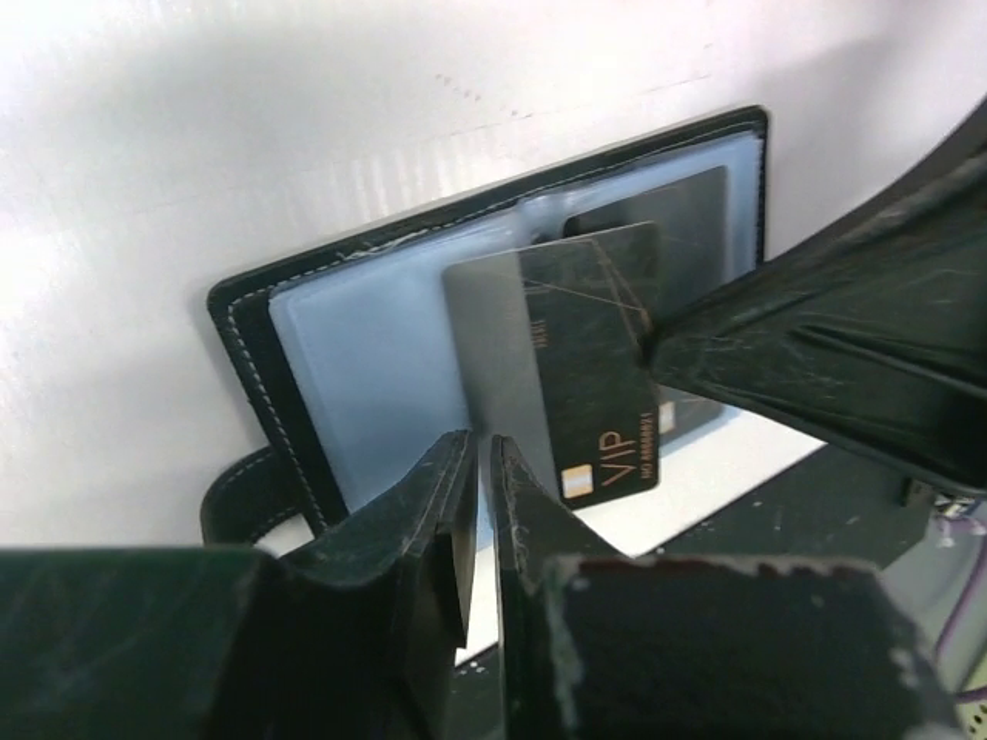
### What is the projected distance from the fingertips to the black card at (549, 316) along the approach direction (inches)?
0.9 in

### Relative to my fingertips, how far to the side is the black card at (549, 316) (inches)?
0.6 in right

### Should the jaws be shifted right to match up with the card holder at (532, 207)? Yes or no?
yes

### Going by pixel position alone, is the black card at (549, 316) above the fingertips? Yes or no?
yes

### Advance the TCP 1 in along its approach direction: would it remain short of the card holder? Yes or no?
yes

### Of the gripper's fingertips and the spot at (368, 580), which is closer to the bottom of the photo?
the spot at (368, 580)

